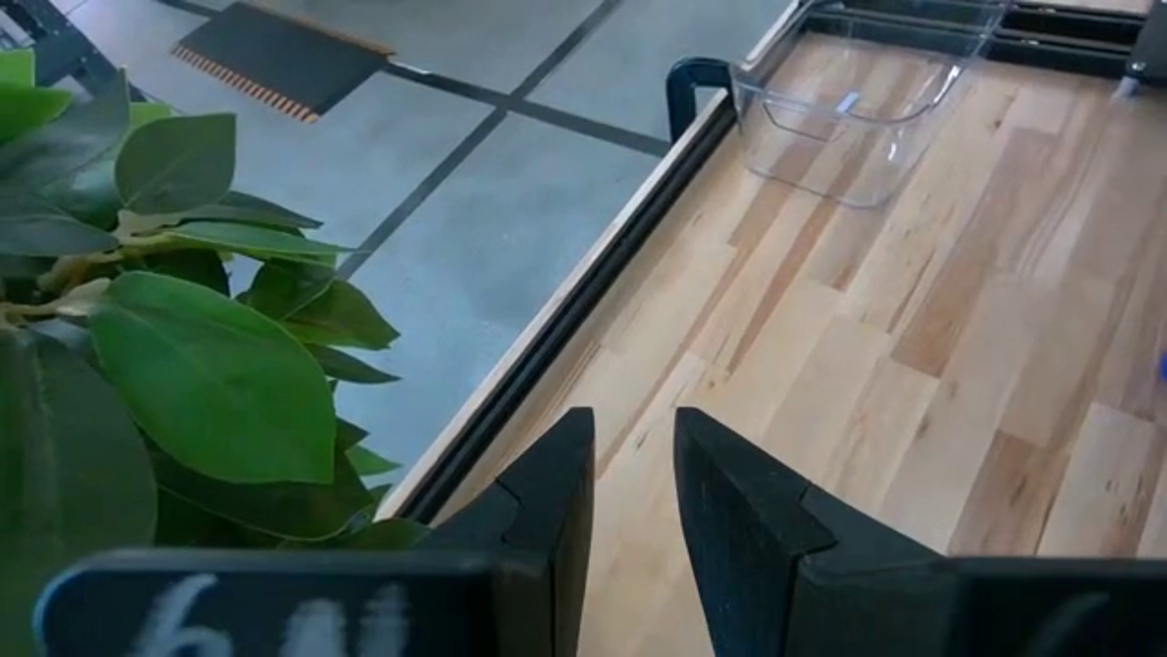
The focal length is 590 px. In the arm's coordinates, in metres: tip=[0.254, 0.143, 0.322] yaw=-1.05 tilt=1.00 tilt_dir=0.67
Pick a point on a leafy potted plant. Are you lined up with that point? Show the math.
Leafy potted plant: pixel (179, 444)
Spot straight below the gripper: below the picture
Offset right in the picture ≈ -0.069 m
Offset up in the picture ≈ -0.009 m, after correcting for the viewing angle (in raw pixels, the point is above the landing spot)
Picture right, in the arm's axes = (cos(yaw), sin(yaw)) = (cos(-1.05), sin(-1.05)) = (0.498, -0.867)
Picture up, in the arm's axes = (-sin(yaw), cos(yaw)) = (0.867, 0.498)
Move = offset right × picture right + offset up × picture up = -0.069 × (0.498, -0.867) + (-0.009) × (0.867, 0.498) = (-0.042, 0.055) m
Target = tip + move = (0.254, 0.143) + (-0.042, 0.055) = (0.212, 0.198) m
Length of the move = √((-0.042)² + 0.055²) = 0.069 m
Lined up (within 0.02 m)? 0.069 ≥ 0.02, so no
